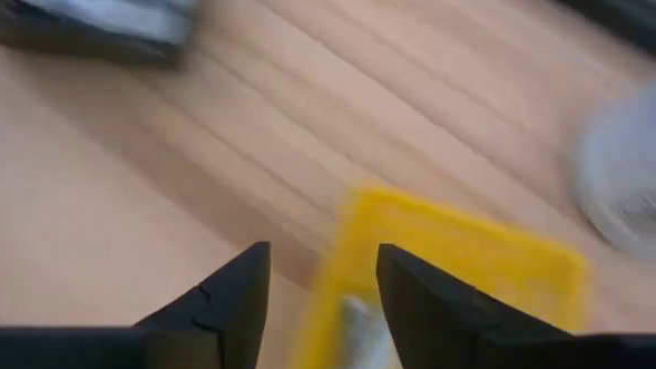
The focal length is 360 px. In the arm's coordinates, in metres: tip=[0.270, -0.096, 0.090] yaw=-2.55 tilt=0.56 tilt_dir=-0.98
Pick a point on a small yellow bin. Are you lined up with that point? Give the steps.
Small yellow bin: at (524, 269)
Where the gripper would land: (313, 262)
Offset right in the picture ~ 0.111 m
Offset up in the picture ~ -0.003 m
Picture right, in the arm's axes = (cos(yaw), sin(yaw)) = (cos(-2.55), sin(-2.55)) = (-0.830, -0.558)
Picture up, in the arm's axes = (-sin(yaw), cos(yaw)) = (0.558, -0.830)
Move = offset right * picture right + offset up * picture up = 0.111 * (-0.830, -0.558) + (-0.003) * (0.558, -0.830) = (-0.094, -0.059) m
Target = tip + move = (0.270, -0.096) + (-0.094, -0.059) = (0.176, -0.155) m
Distance to move = sqrt((-0.094)**2 + (-0.059)**2) = 0.111 m
Lined up (within 0.02 m)? 0.111 >= 0.02, so no
